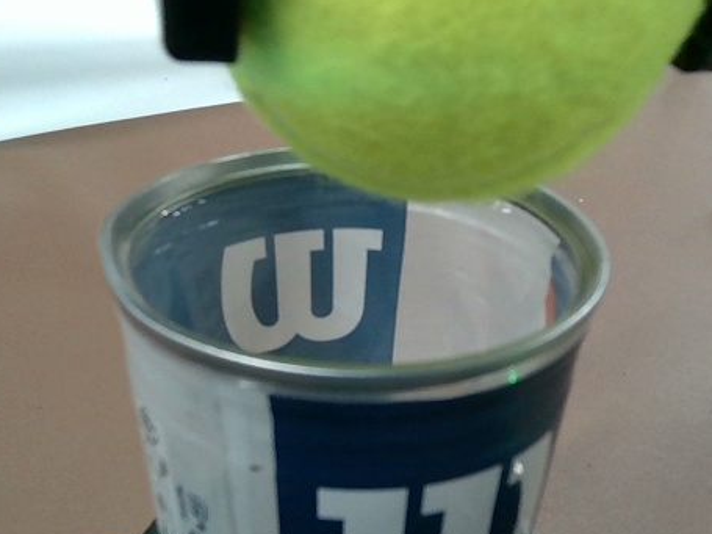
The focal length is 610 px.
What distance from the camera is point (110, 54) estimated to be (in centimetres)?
65.8

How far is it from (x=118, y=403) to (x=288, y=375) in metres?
0.27

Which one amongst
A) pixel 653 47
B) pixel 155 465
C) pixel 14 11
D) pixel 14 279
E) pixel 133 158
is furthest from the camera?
pixel 14 11

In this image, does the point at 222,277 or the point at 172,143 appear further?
the point at 172,143

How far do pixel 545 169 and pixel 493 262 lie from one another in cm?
5.1

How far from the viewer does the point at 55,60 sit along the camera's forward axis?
2.070ft

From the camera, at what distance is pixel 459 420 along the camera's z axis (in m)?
0.08

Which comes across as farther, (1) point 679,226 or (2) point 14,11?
(2) point 14,11

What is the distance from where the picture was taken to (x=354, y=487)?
81 millimetres

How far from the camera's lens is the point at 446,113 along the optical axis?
7.3 cm

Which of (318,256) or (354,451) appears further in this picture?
(318,256)

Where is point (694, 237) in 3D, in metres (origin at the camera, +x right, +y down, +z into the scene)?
(0.296, -0.026, 0.518)

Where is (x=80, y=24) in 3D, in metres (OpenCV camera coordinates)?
(-0.309, -0.272, 0.708)

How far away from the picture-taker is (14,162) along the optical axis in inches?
18.39

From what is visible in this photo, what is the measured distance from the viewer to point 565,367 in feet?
0.29

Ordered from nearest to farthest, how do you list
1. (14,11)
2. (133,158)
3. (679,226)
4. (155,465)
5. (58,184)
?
(155,465)
(58,184)
(133,158)
(679,226)
(14,11)

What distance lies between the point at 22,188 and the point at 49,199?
0.077 feet

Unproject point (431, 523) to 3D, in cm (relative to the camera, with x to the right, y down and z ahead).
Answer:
(1.1, 3.7, 8.6)

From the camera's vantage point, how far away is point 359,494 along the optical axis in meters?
0.08

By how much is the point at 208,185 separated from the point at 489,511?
0.277 feet

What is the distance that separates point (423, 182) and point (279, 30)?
0.03 metres

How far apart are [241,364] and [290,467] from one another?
1.7cm

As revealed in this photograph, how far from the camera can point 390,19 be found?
0.221ft
